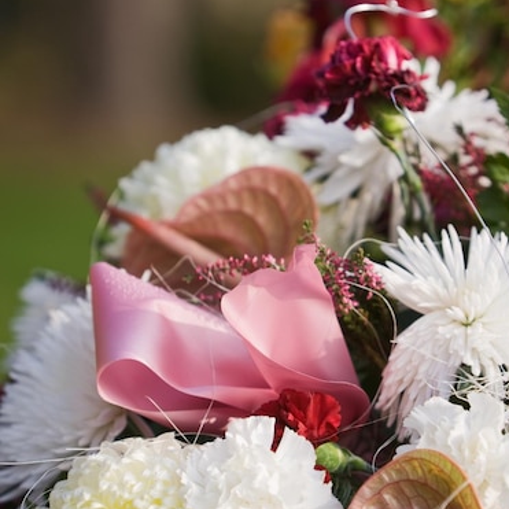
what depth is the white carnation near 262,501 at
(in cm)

Around 69.4 centimetres

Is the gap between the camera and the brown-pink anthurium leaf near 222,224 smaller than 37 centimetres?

No

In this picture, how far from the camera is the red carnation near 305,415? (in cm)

Around 73.9 centimetres

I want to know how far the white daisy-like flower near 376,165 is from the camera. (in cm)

Around 87.3 centimetres

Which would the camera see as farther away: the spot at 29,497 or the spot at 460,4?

The spot at 460,4

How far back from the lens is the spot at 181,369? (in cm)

Around 77.2 centimetres

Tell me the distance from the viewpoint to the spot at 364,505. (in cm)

Around 68.3 centimetres

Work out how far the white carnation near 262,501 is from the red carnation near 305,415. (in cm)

Around 5.7 centimetres

